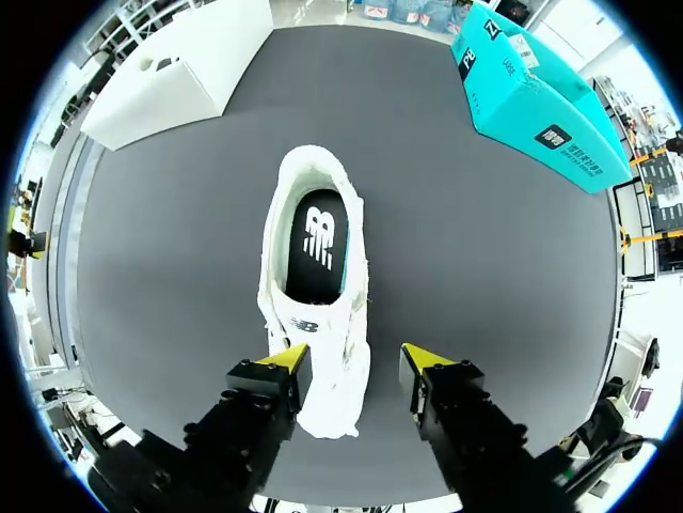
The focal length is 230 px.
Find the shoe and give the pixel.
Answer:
(319, 321)

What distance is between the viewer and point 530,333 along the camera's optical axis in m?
0.269

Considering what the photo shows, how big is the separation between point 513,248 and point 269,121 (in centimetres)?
40.3

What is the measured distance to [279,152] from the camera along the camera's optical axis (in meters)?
0.258

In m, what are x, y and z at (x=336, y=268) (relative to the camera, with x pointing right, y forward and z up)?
(-0.019, 0.214, -0.005)

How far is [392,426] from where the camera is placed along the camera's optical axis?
0.247 metres

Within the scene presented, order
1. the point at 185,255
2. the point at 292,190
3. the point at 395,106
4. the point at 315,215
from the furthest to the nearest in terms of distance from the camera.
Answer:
1. the point at 395,106
2. the point at 185,255
3. the point at 315,215
4. the point at 292,190

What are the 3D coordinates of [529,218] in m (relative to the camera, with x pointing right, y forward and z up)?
(0.281, 0.279, 0.072)

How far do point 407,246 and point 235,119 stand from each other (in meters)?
0.318

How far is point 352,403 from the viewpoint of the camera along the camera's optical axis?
0.631 ft

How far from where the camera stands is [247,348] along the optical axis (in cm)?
24.2

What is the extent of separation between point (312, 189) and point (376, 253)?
0.103m

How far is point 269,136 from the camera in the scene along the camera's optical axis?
25.8cm

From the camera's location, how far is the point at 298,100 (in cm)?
26.3

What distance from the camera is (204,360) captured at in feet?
0.775

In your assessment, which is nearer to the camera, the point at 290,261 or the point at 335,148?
the point at 290,261

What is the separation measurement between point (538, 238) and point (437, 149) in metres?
0.222

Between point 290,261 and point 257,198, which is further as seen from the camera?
point 257,198
